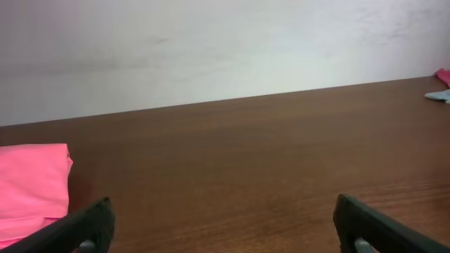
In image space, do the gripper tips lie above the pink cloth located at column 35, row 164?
No.
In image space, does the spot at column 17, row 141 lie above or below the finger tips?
Above.
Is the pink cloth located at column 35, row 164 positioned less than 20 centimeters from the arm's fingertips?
No.
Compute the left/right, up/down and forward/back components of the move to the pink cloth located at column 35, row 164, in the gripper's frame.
Left by 27.1 centimeters, down by 11.8 centimeters, forward by 19.3 centimeters.
